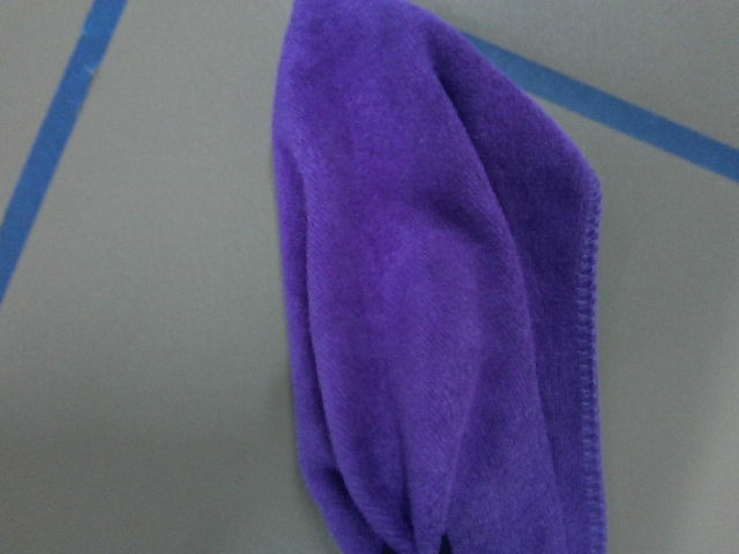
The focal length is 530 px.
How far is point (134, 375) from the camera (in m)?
0.17
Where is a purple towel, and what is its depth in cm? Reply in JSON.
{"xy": [437, 201], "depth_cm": 15.8}
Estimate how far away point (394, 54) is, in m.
0.16
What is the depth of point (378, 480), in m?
0.15
